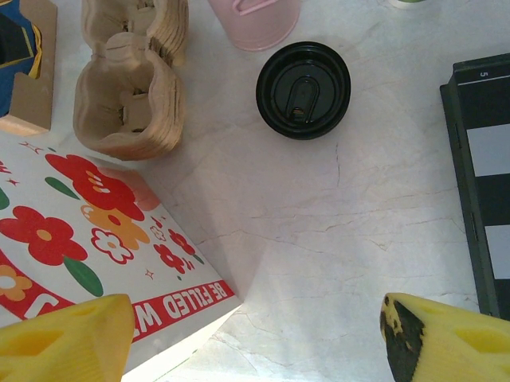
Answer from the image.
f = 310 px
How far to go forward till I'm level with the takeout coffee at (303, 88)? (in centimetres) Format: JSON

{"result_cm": 26.0}

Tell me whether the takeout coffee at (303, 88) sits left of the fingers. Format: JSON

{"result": false}

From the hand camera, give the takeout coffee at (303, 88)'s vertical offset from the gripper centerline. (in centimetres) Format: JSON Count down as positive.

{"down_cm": -2.7}

